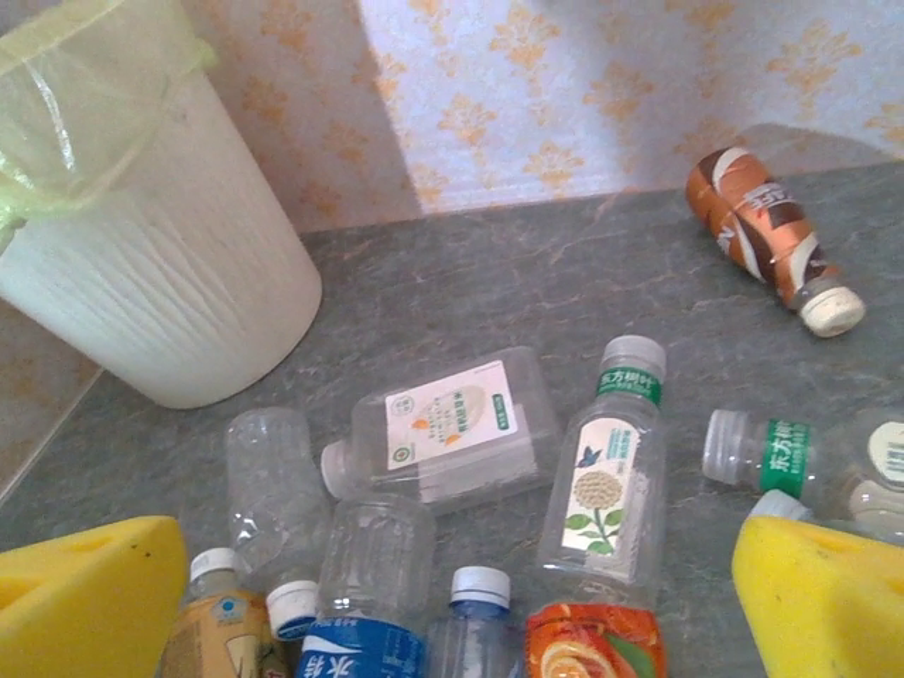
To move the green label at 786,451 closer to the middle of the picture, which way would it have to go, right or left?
Left.

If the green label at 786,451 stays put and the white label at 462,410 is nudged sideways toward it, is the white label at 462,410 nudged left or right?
Right.

